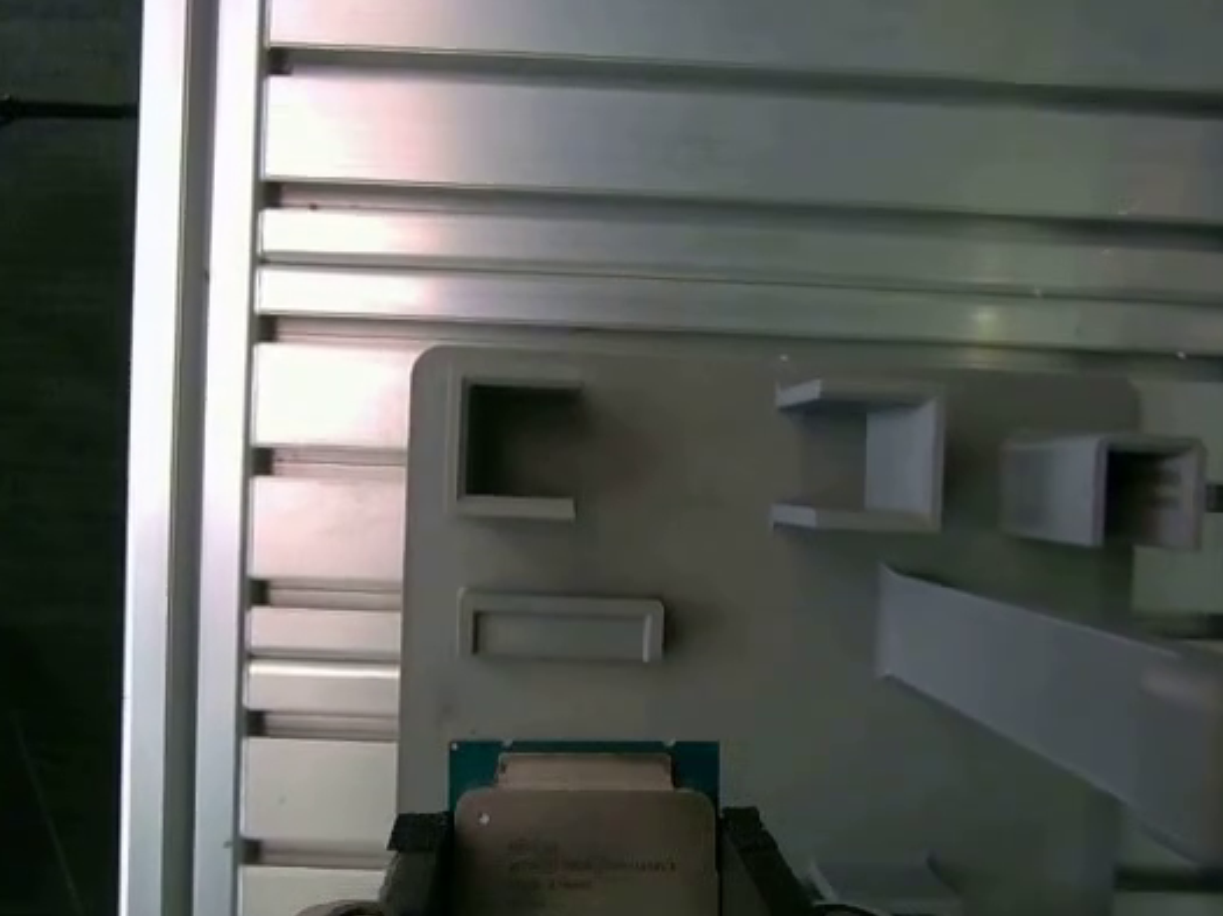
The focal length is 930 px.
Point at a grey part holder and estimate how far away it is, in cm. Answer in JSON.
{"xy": [1093, 488], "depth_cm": 23.5}
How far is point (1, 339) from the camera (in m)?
1.118
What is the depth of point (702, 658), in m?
0.274
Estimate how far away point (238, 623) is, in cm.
28.1
